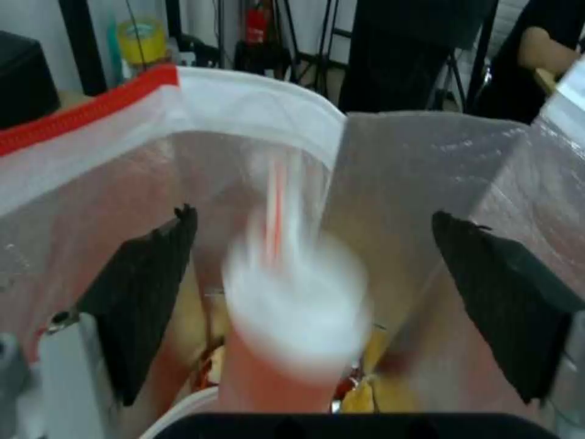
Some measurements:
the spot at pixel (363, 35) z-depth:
85.1 cm
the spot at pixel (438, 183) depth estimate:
19.8 cm
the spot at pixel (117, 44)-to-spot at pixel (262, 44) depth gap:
139.2 cm
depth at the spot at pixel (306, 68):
255.7 cm
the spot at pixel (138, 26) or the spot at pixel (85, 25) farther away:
The spot at pixel (138, 26)
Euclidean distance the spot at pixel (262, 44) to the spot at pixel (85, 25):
170.4 cm
